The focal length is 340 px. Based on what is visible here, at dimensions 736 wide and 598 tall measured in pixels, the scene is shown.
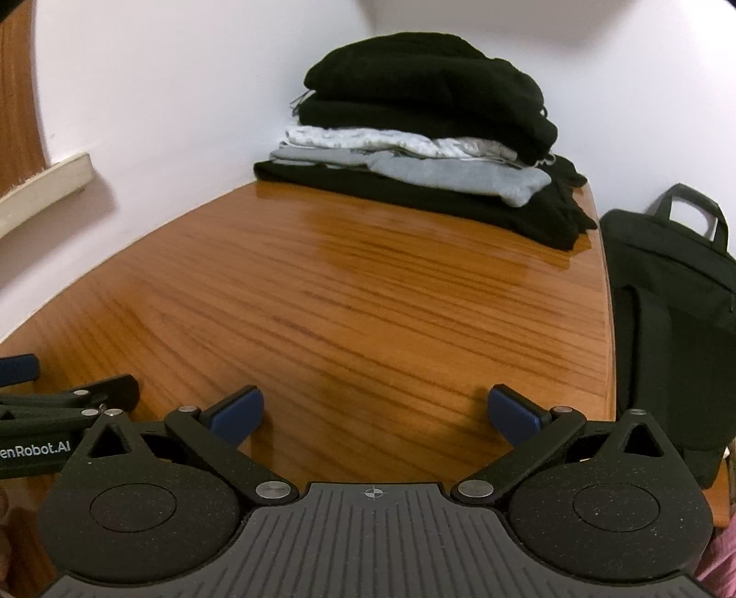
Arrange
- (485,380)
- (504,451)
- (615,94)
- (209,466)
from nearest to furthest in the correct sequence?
(209,466)
(504,451)
(485,380)
(615,94)

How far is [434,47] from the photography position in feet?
1.339

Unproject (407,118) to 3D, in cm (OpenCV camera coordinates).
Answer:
(4.1, -21.7, 35.5)

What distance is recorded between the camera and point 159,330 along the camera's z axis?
19.6cm

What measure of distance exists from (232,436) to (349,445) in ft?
0.177

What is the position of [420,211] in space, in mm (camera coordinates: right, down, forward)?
(48, -95, 330)

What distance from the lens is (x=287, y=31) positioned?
0.366 meters

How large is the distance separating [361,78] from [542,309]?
308 mm

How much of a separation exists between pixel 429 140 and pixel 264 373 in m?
0.318

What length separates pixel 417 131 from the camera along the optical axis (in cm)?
36.2

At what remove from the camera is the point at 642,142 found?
0.423m

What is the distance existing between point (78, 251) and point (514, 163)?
1.540ft

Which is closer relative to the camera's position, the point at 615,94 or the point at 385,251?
the point at 385,251

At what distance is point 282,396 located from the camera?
0.159 metres

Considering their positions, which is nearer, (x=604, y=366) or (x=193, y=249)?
(x=604, y=366)

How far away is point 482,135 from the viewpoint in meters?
0.332

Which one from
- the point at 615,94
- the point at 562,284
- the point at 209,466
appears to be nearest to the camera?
the point at 209,466

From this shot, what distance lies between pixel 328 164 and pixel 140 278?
0.844 ft

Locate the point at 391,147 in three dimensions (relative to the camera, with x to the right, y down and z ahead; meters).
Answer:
(0.024, -0.187, 0.375)

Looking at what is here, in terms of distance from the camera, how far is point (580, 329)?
0.194 m

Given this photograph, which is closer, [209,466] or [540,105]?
[209,466]

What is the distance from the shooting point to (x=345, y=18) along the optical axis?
44.1 centimetres

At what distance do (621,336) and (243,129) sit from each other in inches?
22.80
